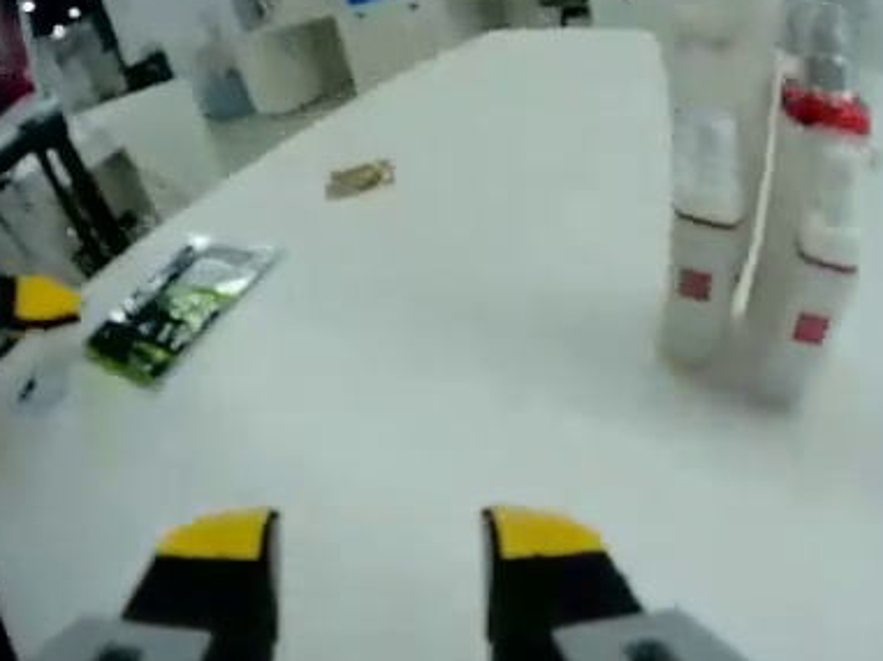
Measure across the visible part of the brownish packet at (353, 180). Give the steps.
True size ≈ 6.7 cm
Edge pixels: (326, 188), (392, 169)
Size in pixels = √((392 - 326)² + (188 - 169)²) = 69 px
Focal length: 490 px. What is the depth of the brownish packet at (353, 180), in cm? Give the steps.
Distance = focal length × true size / size in pixels = 490 × 6.7 / 69 = 47.6 cm
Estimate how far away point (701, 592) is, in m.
0.12
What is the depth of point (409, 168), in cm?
45.2
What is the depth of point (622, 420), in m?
0.19
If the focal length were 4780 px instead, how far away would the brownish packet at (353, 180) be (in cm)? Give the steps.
Distance = focal length × true size / size in pixels = 4780 × 6.7 / 69 = 464.1 cm
